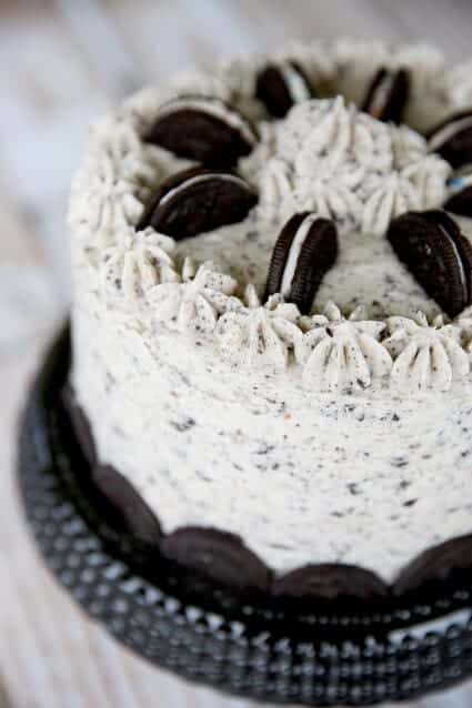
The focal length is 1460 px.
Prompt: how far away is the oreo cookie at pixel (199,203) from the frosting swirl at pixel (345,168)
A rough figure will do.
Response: about 60 millimeters

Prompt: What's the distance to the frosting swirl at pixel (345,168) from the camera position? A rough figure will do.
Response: about 571 millimeters

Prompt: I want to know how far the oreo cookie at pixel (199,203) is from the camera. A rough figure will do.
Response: about 560 millimeters

